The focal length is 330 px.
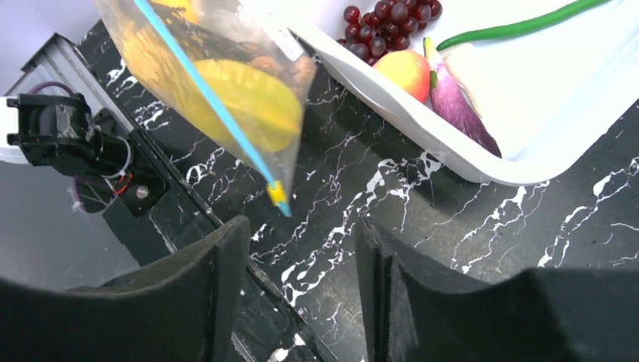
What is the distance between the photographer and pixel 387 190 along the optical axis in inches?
15.69

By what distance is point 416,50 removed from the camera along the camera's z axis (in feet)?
1.339

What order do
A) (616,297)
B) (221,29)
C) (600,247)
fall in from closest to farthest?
1. (616,297)
2. (221,29)
3. (600,247)

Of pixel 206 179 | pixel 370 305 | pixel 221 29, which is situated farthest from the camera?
pixel 206 179

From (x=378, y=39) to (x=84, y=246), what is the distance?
51.8 cm

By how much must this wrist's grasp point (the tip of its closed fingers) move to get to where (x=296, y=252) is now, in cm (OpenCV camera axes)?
(-2.1, 6.8, 26.2)

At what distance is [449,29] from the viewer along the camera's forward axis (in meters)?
0.410

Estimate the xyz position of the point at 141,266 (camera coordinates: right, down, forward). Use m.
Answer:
(-0.255, 0.117, 0.463)

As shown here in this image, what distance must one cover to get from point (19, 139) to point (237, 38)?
0.996 ft

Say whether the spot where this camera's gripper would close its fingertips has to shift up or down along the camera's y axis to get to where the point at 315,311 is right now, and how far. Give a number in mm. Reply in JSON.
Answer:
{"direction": "down", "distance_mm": 135}

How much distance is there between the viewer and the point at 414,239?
38.0 centimetres

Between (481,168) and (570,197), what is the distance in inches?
7.34

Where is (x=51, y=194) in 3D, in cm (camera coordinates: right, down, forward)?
(-44.6, 1.6, 53.6)

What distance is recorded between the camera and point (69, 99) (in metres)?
0.392

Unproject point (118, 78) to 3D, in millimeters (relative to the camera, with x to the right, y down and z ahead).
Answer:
(-341, -179, 548)

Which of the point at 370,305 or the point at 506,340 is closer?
the point at 506,340

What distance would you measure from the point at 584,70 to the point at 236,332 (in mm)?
510

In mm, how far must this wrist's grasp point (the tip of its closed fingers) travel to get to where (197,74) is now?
110

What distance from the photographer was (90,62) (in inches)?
22.60

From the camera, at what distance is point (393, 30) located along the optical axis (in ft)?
1.271

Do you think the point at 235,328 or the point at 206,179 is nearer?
the point at 235,328

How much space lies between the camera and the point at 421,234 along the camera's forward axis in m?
0.379

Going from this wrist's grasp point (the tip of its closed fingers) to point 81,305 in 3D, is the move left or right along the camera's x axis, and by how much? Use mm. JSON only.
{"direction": "left", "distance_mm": 24}

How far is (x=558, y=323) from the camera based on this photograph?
0.111 ft

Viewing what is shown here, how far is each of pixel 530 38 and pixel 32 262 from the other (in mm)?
784

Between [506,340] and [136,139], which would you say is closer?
[506,340]

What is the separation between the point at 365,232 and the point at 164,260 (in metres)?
0.071
